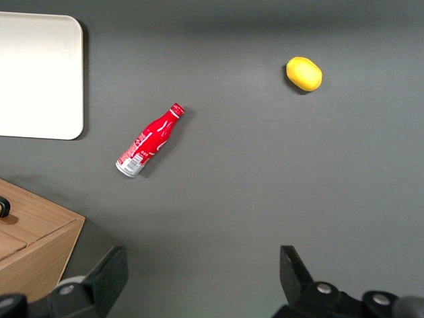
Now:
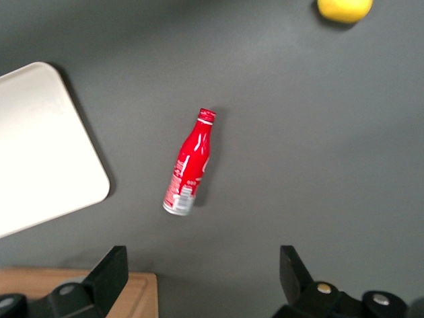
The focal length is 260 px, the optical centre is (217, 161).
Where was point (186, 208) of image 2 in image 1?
[132, 171]
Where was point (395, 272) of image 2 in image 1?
[271, 290]
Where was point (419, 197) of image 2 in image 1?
[309, 238]
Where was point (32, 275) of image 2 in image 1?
out of view
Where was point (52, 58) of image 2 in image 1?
[82, 19]
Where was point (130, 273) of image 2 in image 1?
[65, 208]
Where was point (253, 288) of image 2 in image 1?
[158, 260]
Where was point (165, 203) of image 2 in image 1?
[118, 161]
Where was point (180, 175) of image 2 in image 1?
[138, 145]
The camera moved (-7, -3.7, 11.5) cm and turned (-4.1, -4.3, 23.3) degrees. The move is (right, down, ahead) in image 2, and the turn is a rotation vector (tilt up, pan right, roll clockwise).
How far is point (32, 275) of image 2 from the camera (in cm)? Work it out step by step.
Match in image 1: out of view, so can't triangulate
Depth by eye: about 49.1 cm
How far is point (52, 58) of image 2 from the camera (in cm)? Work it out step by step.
Match in image 1: (82, 19)
Lens distortion: small
With the camera's turn undone = (82, 19) rotated by (4.1, 4.3, -23.3) degrees = (54, 63)
Parallax in y = 63 - 58 = 5 px, too small to triangulate
Depth by eye: about 43.9 cm
